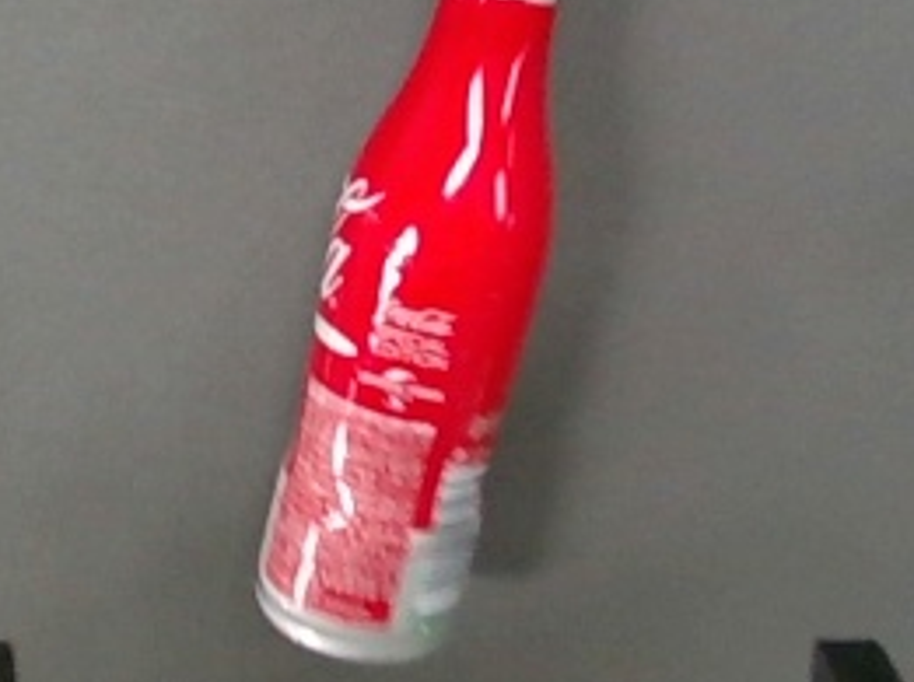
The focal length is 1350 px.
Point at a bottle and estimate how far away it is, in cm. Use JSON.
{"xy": [400, 382], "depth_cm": 30.4}
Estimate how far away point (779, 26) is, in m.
0.336
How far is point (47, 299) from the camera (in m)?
0.360
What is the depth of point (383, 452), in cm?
30.8
